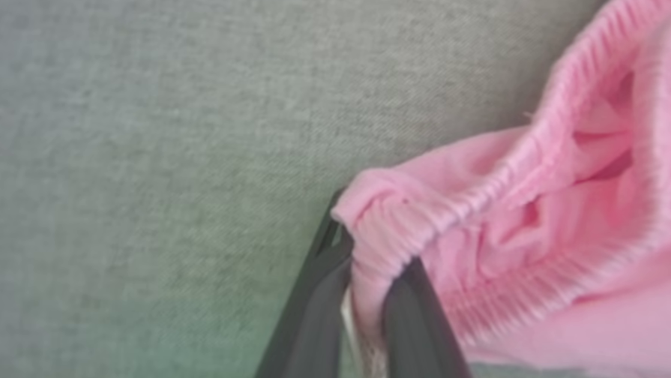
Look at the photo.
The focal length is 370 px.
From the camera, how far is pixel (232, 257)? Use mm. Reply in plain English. The range from the camera to pixel (232, 257) is 101 mm.
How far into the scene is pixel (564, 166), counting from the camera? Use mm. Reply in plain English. In this image, the depth of pixel (564, 166) is roughly 104 mm.
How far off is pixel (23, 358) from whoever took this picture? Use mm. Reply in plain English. From the lens, pixel (23, 358) is about 98 mm away.
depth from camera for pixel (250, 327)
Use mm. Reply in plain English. The picture puts pixel (250, 327) at a depth of 101 mm.
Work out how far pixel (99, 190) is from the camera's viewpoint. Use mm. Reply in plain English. Pixel (99, 190) is at a depth of 99 mm.
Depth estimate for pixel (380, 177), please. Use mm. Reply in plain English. The estimated depth of pixel (380, 177) from the camera is 98 mm.
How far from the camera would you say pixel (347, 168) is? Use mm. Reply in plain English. The estimated depth of pixel (347, 168) from the camera is 104 mm.
